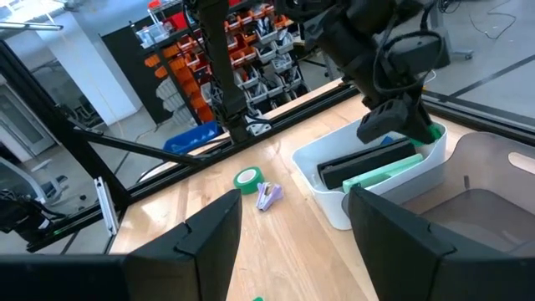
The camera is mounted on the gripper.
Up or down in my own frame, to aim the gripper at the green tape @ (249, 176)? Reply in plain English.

In gripper coordinates, pointing straight at the green tape @ (249, 176) requires the gripper to move down.

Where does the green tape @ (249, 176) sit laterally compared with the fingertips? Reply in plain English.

The left/right displacement of the green tape @ (249, 176) relative to the tool tip is 2.0 inches left.

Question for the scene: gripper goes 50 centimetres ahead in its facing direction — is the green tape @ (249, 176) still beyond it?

no

